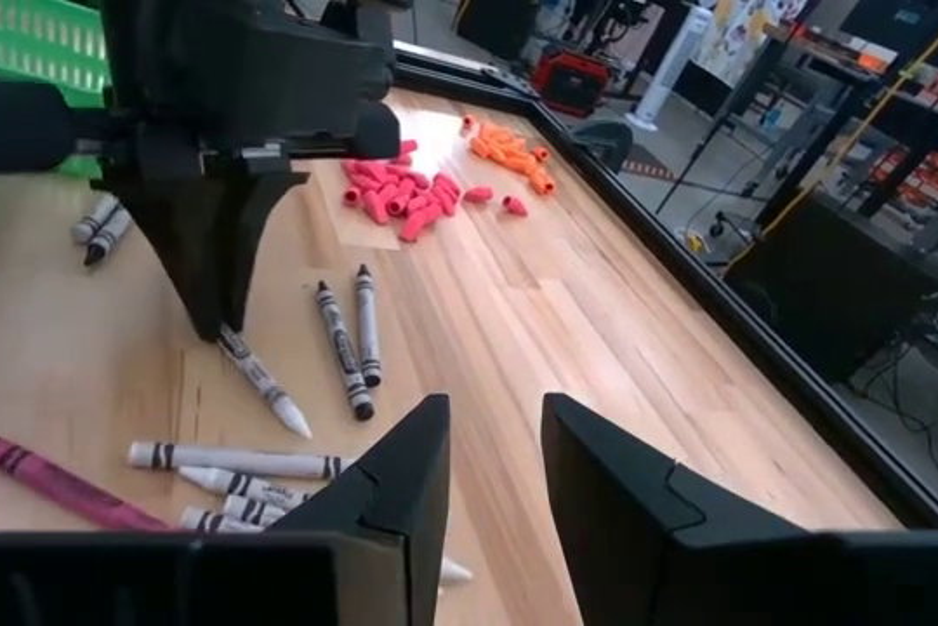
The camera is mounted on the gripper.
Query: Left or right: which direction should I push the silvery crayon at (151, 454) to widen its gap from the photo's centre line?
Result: Left.
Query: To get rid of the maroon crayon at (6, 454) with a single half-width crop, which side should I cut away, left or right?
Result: Left.
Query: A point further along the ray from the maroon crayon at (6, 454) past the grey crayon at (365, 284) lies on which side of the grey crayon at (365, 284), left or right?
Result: Right.
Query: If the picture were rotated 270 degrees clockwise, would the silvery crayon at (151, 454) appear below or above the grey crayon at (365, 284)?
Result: Below.
